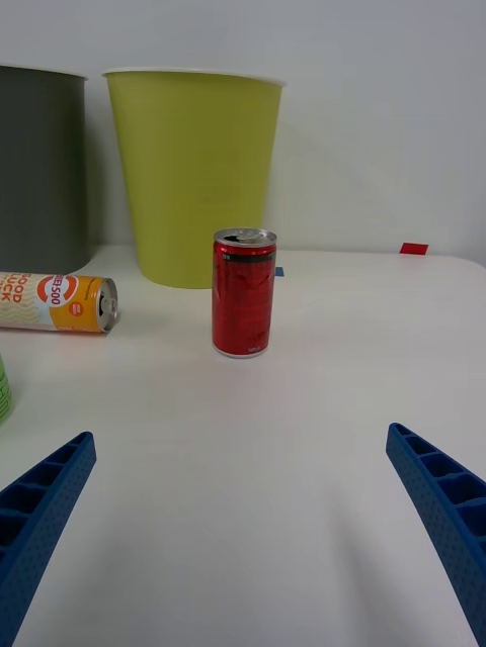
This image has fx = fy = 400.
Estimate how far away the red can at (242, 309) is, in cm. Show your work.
True size ≈ 11.2 cm
Edge pixels: (241, 356), (245, 228)
Size in the image = sqrt((245 - 241)^2 + (356 - 228)^2) = 128 px
Depth = focal length * true size / size in the image = 400 * 11.2 / 128 = 35.0 cm
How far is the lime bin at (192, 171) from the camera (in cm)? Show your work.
True size ≈ 22.9 cm
Edge pixels: (185, 288), (193, 73)
Size in the image = sqrt((193 - 185)^2 + (288 - 73)^2) = 215 px
Depth = focal length * true size / size in the image = 400 * 22.9 / 215 = 42.6 cm
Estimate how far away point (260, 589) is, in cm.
18.3
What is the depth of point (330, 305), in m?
0.465
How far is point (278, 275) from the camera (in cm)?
54.7
